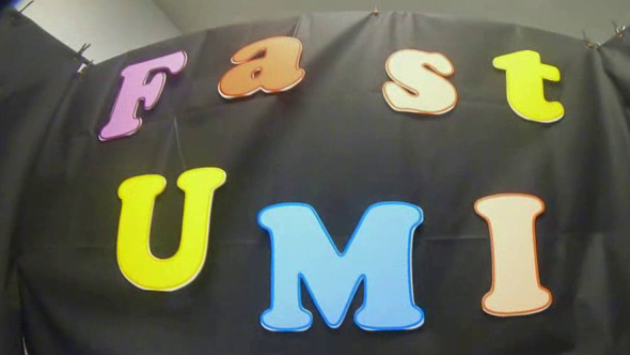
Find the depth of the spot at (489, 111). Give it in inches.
Roughly 29.9in.
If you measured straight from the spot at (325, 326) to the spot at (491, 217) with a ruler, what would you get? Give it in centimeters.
Around 44.6cm.
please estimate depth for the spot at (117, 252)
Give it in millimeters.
739mm.
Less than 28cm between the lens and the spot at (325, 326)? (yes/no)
no
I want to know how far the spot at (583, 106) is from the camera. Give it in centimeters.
Estimated at 72.3cm.
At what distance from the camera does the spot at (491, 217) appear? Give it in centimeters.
Close to 66.1cm.
